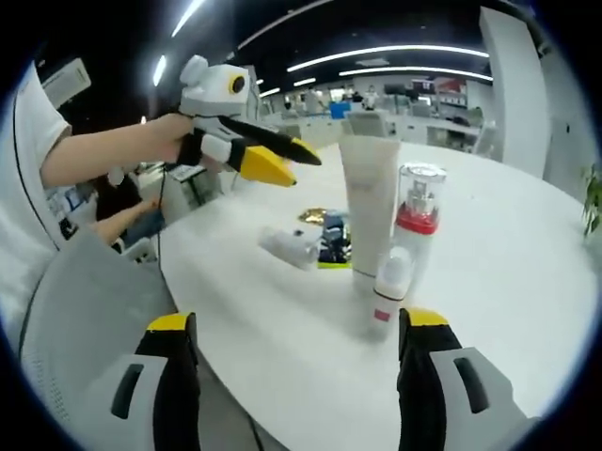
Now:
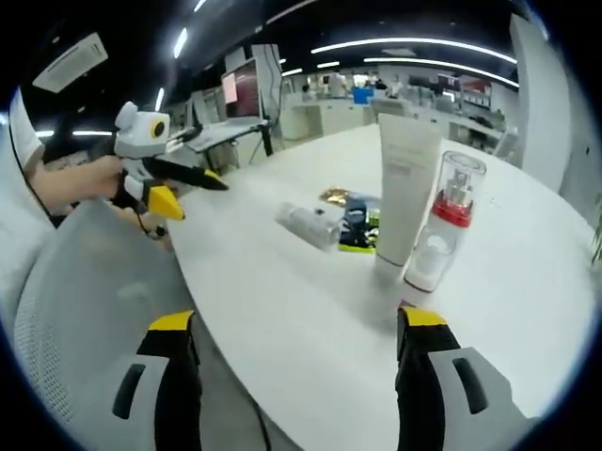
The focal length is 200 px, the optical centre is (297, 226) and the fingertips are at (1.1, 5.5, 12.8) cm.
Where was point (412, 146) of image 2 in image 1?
[371, 163]
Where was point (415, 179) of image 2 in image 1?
[378, 195]
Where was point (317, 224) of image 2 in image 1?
[295, 245]
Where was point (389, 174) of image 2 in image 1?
[353, 192]
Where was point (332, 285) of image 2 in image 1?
[313, 301]
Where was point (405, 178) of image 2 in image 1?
[368, 195]
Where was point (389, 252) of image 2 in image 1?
[363, 265]
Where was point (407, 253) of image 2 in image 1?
[378, 264]
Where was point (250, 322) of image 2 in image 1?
[238, 341]
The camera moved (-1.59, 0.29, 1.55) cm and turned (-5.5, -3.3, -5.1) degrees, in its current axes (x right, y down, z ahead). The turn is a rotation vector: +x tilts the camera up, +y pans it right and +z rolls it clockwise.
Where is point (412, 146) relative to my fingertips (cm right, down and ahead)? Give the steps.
Same point in image 1: (371, 163)
Lens distortion: too large to triangulate
Depth ≈ 13.6 cm
Right of the camera ≈ 9.5 cm
Down from the camera ≈ -6.7 cm
Offset = (right, down, depth) - fingertips = (9.5, -6.7, 13.6) - (1.1, 5.5, 12.8) = (8.4, -12.2, 0.8) cm
Would the fingertips close on that exact spot? no
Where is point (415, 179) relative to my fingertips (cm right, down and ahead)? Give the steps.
Same point in image 1: (378, 195)
Lens distortion: too large to triangulate
Depth ≈ 14.9 cm
Right of the camera ≈ 10.3 cm
Down from the camera ≈ -4.0 cm
Offset = (right, down, depth) - fingertips = (10.3, -4.0, 14.9) - (1.1, 5.5, 12.8) = (9.2, -9.5, 2.1) cm
Would the fingertips close on that exact spot? no
